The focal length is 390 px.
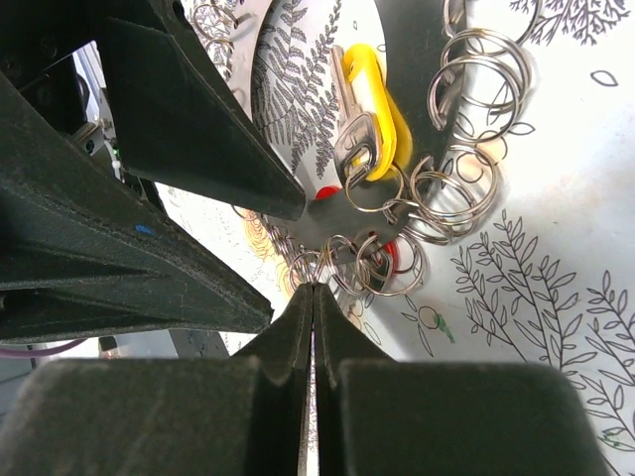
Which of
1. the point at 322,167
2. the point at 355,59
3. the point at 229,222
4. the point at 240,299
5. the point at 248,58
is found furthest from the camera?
the point at 229,222

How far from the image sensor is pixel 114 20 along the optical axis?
119 millimetres

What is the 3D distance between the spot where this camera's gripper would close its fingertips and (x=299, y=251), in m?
0.034

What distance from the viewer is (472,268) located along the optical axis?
0.116 m

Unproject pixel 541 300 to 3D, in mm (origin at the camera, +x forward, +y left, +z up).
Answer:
(102, -59, -15)

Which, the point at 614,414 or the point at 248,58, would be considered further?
the point at 248,58

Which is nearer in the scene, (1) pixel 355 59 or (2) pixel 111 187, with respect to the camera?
(2) pixel 111 187

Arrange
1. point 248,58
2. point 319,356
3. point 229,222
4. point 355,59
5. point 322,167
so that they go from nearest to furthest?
point 319,356 → point 355,59 → point 322,167 → point 248,58 → point 229,222

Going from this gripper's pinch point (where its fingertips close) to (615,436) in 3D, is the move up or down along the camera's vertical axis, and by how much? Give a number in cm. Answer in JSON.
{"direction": "down", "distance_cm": 2.8}

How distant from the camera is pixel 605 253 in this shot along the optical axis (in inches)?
3.49

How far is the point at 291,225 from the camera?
180 millimetres

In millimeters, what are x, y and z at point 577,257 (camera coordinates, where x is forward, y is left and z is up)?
(93, -63, -4)

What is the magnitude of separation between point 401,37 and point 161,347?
1.395 ft

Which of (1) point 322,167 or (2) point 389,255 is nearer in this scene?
(2) point 389,255

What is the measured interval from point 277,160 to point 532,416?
5.14 inches

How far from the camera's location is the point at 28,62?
0.106 meters

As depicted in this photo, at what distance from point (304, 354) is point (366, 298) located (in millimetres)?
76

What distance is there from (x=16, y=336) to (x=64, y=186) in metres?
0.056

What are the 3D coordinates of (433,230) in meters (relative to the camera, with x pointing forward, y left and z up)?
(0.123, -0.036, 0.004)

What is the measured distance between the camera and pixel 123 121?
0.143m

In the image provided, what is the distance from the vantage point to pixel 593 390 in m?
0.096

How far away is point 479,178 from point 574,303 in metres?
0.040

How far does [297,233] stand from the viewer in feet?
0.579

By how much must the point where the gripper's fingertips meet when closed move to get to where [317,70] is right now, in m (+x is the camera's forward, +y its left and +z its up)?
(0.004, -0.001, 0.087)

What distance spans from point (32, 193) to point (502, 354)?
124mm

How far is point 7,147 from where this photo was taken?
71mm

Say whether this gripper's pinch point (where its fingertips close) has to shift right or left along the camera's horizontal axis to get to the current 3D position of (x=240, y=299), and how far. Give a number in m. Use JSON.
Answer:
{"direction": "left", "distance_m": 0.020}
